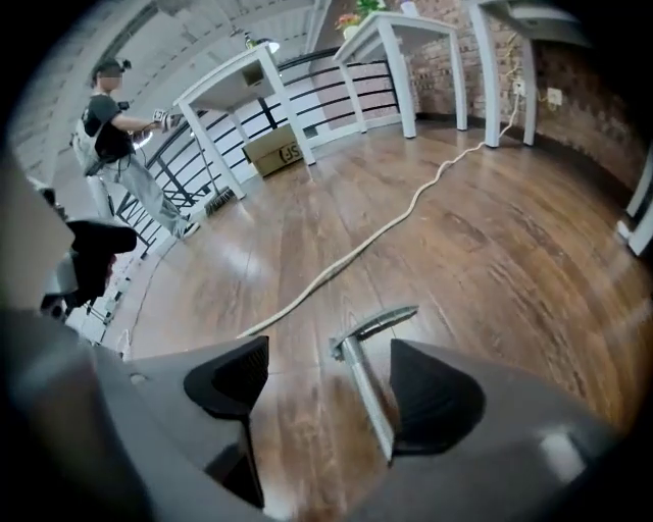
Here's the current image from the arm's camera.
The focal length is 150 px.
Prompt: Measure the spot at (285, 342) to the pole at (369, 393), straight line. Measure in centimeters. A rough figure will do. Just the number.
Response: 14

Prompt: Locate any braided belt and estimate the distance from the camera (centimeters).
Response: no braided belt in this image

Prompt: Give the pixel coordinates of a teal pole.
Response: not found

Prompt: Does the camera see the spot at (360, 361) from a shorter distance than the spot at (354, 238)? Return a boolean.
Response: true

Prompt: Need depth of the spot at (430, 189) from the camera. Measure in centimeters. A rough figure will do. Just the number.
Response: 33

